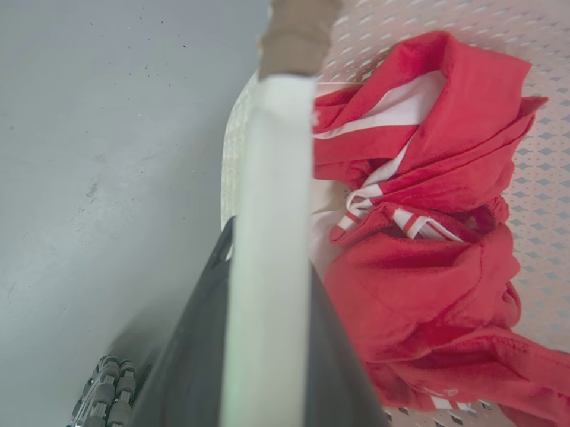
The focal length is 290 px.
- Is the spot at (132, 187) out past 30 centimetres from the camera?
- Yes
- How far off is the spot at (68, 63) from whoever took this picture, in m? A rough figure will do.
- 0.34 metres
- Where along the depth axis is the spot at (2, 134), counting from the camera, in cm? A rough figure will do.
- 33 centimetres
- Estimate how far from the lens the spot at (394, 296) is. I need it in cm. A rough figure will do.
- 20 centimetres
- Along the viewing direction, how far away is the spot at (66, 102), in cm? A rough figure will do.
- 35 centimetres
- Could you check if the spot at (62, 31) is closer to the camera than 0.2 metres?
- No
